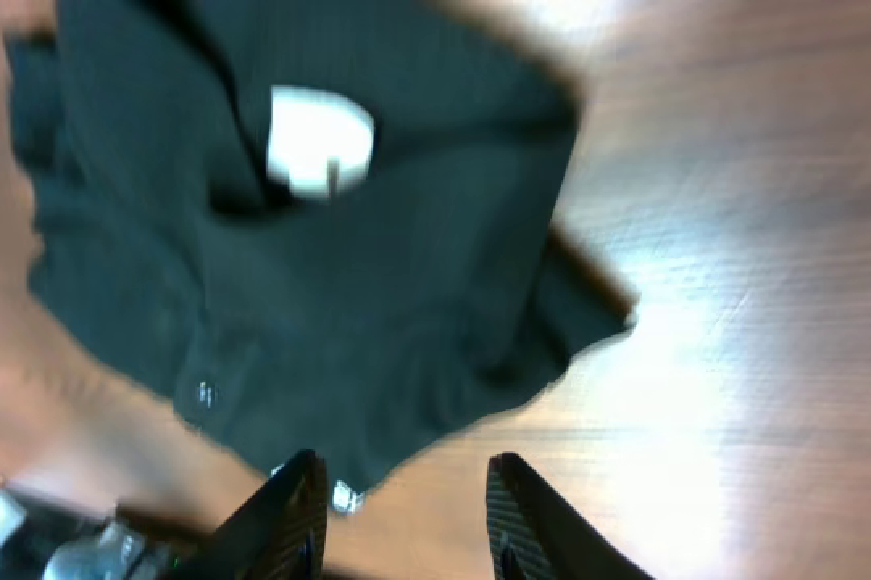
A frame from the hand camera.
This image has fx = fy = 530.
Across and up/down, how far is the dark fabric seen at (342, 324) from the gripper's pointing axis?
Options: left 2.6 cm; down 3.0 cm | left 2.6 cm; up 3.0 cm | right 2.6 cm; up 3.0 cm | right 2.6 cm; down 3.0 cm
left 2.6 cm; down 3.0 cm
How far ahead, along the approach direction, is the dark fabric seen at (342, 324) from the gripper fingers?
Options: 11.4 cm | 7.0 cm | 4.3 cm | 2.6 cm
11.4 cm
